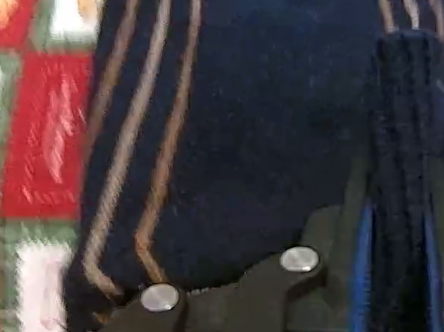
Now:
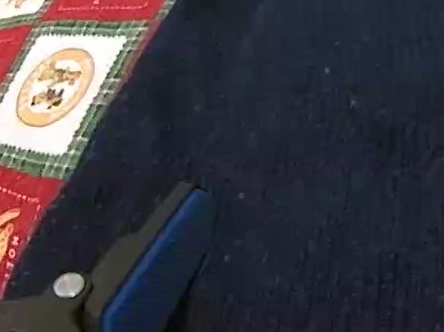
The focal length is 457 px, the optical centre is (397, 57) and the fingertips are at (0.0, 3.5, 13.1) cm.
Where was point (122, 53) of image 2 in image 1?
[4, 85]
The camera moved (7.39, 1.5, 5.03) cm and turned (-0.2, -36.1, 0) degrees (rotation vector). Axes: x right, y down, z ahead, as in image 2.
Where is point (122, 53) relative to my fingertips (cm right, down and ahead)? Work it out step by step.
In image 1: (4, 85)
Lens distortion: too large to triangulate
Depth ≈ 19.6 cm
Right of the camera ≈ -13.6 cm
Down from the camera ≈ -0.2 cm
Offset = (right, down, depth) − fingertips = (-13.6, -0.2, 19.6) − (0.0, 3.5, 13.1) = (-13.6, -3.7, 6.5) cm
Between the fingers? no
